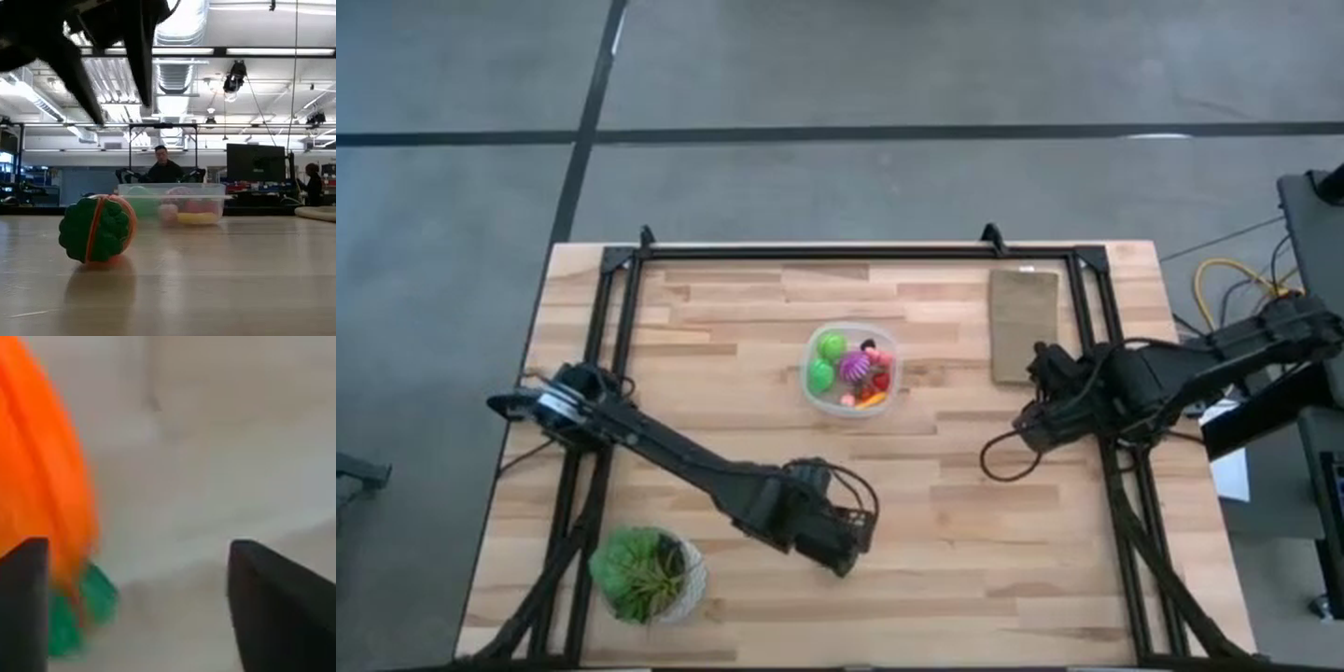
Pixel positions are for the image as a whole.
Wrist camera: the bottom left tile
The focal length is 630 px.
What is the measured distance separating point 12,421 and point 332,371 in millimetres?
121

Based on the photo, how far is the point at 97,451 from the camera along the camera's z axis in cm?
19.1

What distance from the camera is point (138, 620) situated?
0.215 m

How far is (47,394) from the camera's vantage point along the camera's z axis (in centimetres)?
15.2

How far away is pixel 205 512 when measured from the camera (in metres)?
0.213

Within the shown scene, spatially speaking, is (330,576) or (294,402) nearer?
(294,402)

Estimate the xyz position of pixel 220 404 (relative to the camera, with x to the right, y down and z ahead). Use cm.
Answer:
(1.6, -3.2, 20.4)

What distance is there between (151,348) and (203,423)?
0.101ft

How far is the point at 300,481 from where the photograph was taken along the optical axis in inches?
8.90

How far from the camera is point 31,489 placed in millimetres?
149

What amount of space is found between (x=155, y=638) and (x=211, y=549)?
3.6cm

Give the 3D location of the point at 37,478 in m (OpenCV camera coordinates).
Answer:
(-0.032, -0.006, 0.149)

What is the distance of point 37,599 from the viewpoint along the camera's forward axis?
3.42 inches

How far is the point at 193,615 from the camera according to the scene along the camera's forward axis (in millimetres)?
224

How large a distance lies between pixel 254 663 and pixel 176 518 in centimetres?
11.3

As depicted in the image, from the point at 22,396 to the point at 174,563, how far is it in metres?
0.090

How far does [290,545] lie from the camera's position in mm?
232

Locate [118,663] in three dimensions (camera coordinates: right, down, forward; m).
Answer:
(-0.018, 0.054, 0.217)

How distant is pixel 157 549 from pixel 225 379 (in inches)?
2.34

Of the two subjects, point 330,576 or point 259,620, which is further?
point 330,576

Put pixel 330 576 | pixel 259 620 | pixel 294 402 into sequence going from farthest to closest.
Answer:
pixel 330 576 → pixel 294 402 → pixel 259 620

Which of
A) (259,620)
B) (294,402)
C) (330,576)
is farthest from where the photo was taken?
(330,576)
